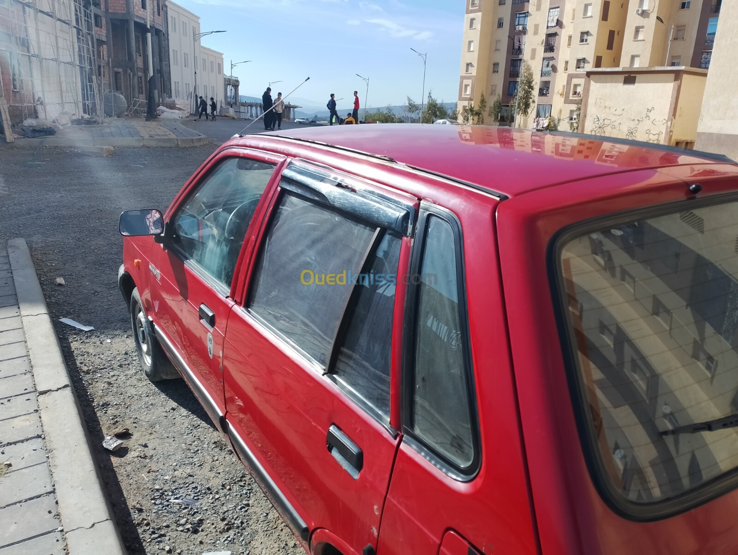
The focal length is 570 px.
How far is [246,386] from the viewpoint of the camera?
7.32 ft

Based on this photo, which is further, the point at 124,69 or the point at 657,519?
the point at 124,69

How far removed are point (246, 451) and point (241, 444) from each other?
0.18 ft

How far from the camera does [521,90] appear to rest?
195 feet

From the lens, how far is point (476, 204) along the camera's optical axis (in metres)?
1.36

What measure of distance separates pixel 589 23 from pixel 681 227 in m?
58.9

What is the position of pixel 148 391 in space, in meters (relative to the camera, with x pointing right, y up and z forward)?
(-1.50, -0.77, 3.85)

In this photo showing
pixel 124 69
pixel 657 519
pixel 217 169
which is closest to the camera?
pixel 657 519

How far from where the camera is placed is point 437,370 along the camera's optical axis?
4.58ft

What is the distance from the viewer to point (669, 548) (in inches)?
43.5

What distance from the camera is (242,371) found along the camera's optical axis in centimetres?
226

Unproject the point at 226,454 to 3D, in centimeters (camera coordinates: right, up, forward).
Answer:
(-80, -100, 319)

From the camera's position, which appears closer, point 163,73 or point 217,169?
point 217,169

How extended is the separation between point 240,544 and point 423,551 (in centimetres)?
157

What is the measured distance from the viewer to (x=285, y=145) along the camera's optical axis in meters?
2.37

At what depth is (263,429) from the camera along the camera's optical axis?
2.15 meters

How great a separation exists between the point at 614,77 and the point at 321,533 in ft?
77.6

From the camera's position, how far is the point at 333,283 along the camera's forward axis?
189 cm

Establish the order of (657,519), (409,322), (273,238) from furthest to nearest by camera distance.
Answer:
(273,238), (409,322), (657,519)

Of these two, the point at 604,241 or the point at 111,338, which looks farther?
the point at 111,338

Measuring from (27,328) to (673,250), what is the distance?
4.49m

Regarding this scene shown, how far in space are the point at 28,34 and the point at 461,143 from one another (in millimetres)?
23700

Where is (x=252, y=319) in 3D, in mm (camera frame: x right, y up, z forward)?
(-458, -163, 2213)
